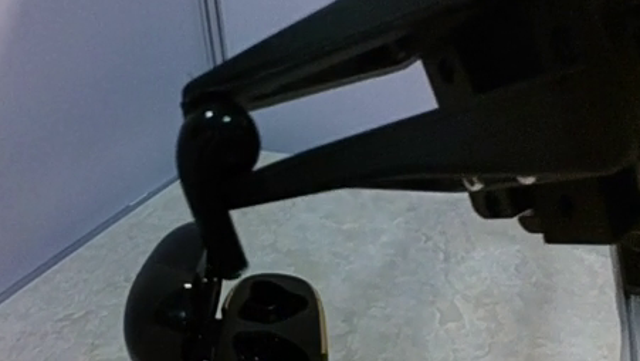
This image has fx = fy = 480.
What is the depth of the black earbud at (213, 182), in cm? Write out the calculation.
Physical size: about 2.8 cm
Edge pixels: (206, 251), (224, 97)
Apparent size = sqrt((224 - 206)^2 + (251 - 97)^2) = 155 px
Depth = focal length * physical size / apparent size = 480 * 2.8 / 155 = 8.7 cm
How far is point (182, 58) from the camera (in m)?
0.886
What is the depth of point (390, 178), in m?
0.082
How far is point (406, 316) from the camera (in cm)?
48.1
